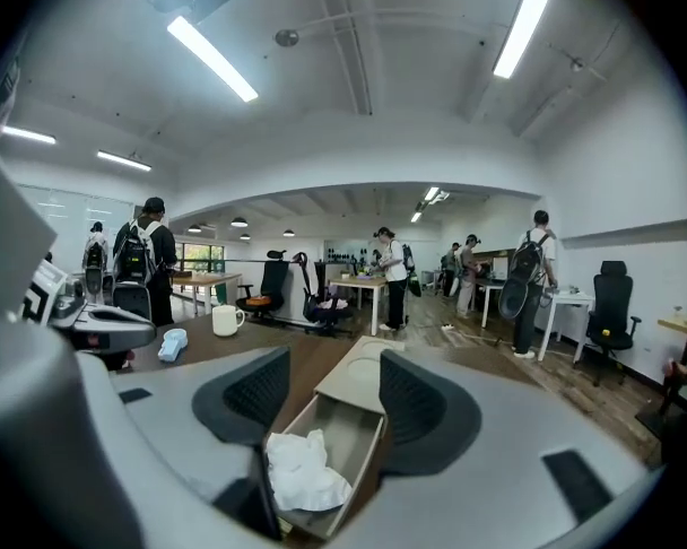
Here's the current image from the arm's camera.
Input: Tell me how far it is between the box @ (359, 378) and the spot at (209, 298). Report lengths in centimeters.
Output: 224.4
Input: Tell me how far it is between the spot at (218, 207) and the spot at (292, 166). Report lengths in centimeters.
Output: 194.2
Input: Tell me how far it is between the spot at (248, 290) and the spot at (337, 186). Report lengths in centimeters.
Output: 203.3
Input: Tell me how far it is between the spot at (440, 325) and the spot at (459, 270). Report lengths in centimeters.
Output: 120.8
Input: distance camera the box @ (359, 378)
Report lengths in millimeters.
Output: 276
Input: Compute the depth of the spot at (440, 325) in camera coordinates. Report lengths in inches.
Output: 106.4
